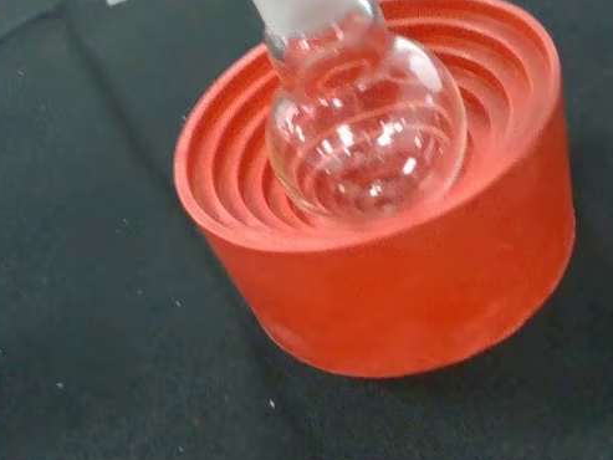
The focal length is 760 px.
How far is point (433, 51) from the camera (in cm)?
19.9
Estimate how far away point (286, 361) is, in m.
0.203
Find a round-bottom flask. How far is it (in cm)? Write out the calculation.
Position in the image: (366, 121)
Opposite edges: (275, 173), (443, 67)
Apparent size = √((443 − 275)² + (173 − 67)²) = 199 px
Real size ≈ 4.8 cm
Distance from the camera = focal length × real size / apparent size = 760 × 4.8 / 199 = 18.3 cm
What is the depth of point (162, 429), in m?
0.202
